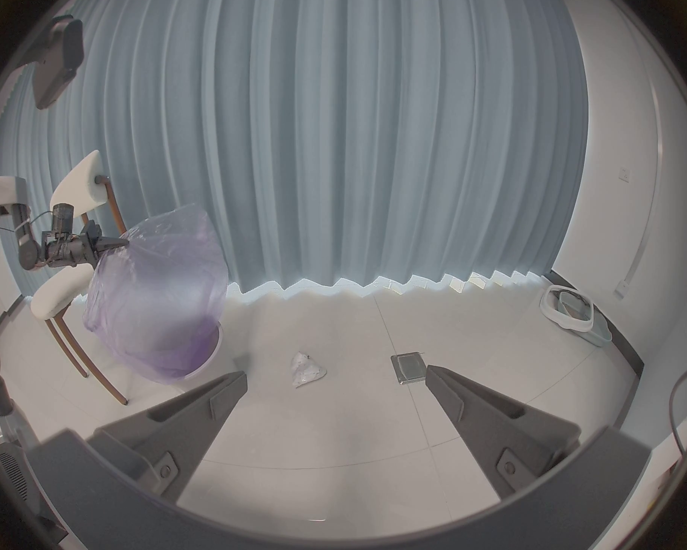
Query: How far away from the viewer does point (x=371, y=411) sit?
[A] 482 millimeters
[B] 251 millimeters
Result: [A] 482 millimeters
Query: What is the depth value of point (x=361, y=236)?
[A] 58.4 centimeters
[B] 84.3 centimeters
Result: [B] 84.3 centimeters
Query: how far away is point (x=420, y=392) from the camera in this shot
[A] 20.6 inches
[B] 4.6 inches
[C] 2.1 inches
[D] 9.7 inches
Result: [A] 20.6 inches
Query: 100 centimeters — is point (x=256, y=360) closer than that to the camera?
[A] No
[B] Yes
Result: [B] Yes
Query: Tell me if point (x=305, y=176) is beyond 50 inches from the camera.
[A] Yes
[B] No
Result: [B] No
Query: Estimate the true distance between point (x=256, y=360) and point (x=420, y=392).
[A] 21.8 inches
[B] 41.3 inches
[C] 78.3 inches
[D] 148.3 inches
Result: [A] 21.8 inches
